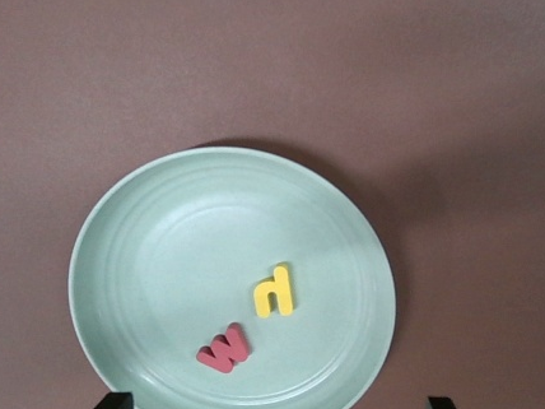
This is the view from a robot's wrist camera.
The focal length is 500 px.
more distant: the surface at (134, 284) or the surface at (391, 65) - the surface at (134, 284)
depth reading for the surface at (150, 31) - 29.2 centimeters
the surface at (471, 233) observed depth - 29.7 centimeters
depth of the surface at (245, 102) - 29.5 centimeters
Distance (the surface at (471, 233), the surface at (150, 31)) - 22.4 centimeters
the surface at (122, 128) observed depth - 30.7 centimeters
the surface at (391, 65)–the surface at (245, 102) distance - 8.7 centimeters
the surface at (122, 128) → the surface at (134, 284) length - 9.9 centimeters
